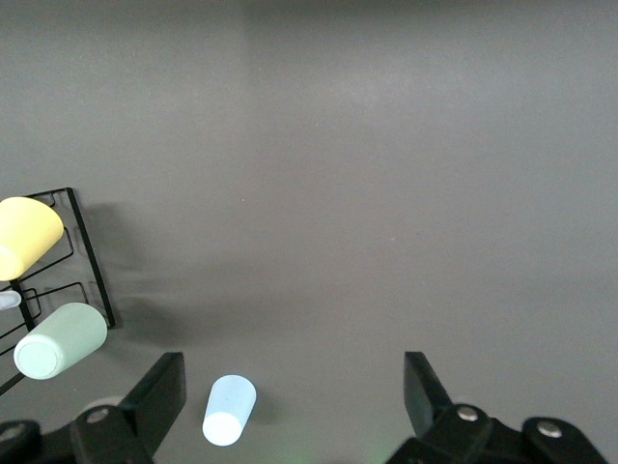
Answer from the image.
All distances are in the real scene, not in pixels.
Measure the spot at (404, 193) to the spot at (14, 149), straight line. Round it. 22 in
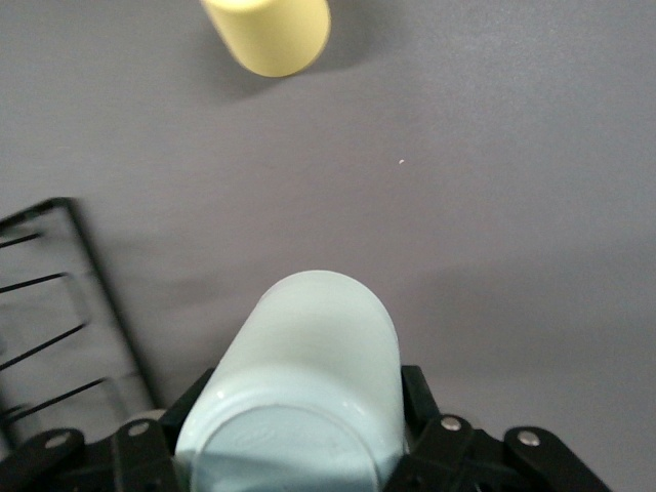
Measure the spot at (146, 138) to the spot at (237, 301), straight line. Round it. 5 in
